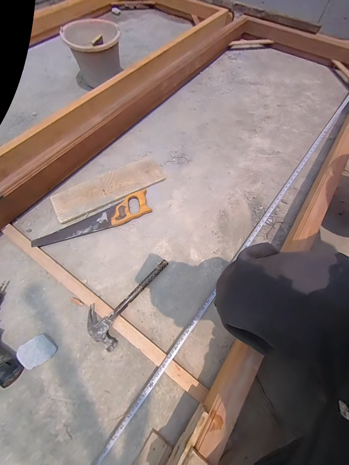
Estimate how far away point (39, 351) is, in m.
0.496
